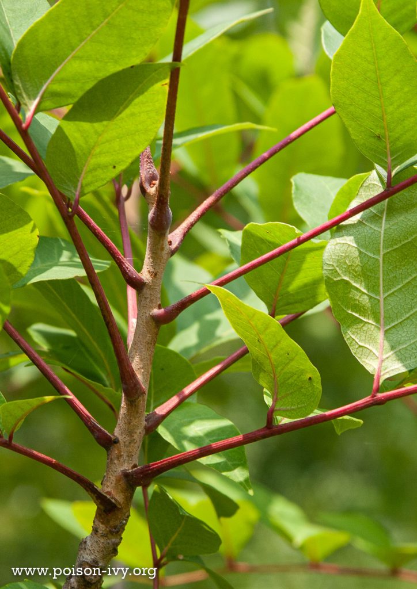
Which is farther from the spot the photo was taken from, the twig at (x=241, y=176) or the shaded leaf at (x=108, y=127)?
Answer:
The twig
